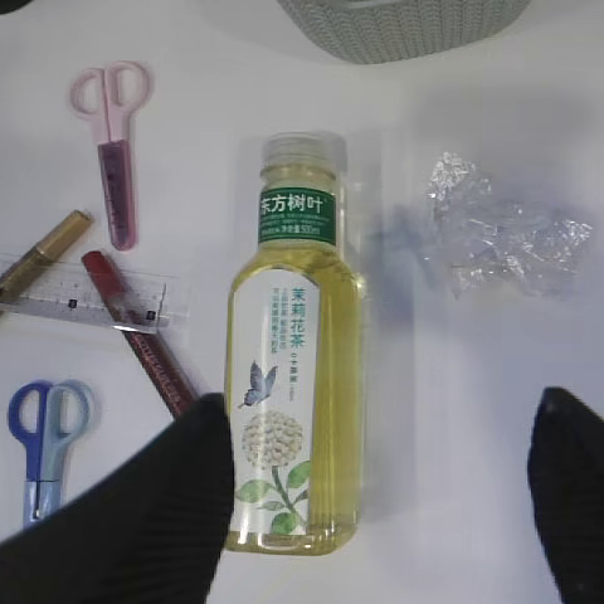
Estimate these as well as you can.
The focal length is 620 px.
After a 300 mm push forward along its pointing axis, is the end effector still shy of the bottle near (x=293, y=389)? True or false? False.
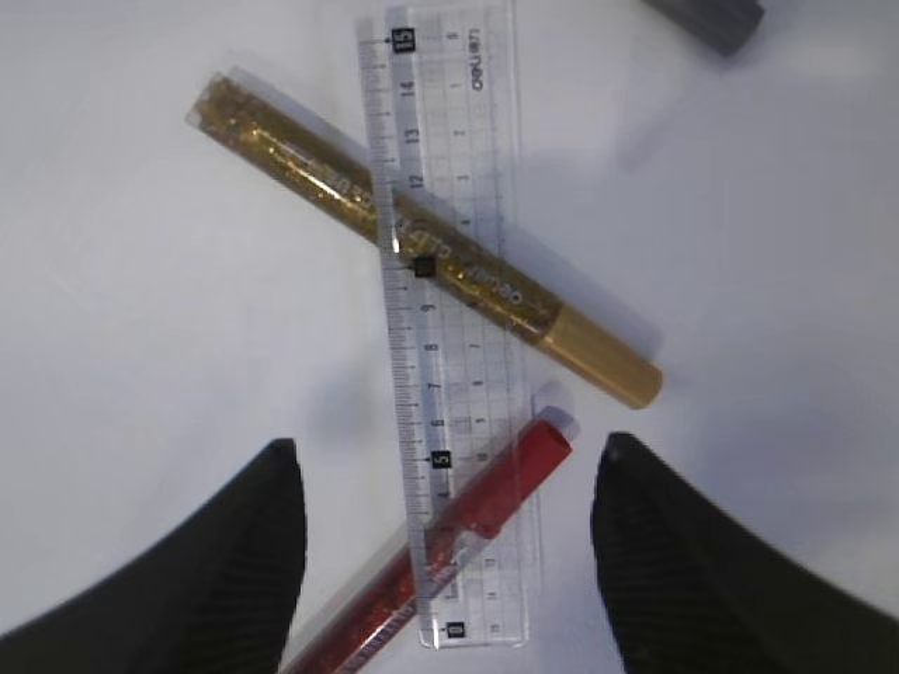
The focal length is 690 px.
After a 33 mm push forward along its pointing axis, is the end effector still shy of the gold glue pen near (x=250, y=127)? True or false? True.
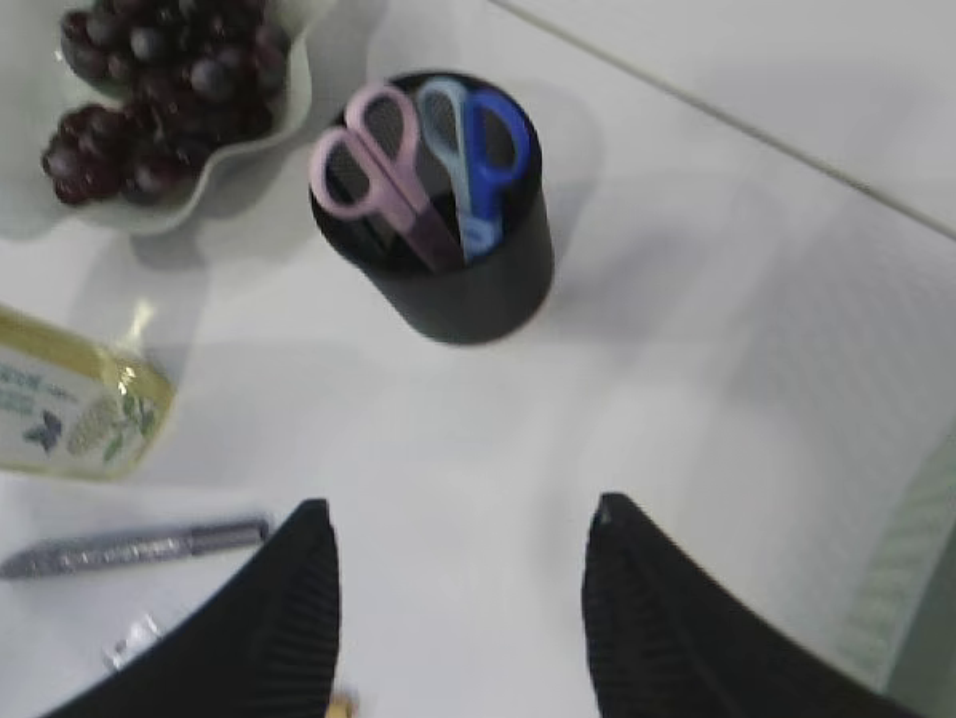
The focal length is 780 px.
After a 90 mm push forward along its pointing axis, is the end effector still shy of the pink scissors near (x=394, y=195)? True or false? True.
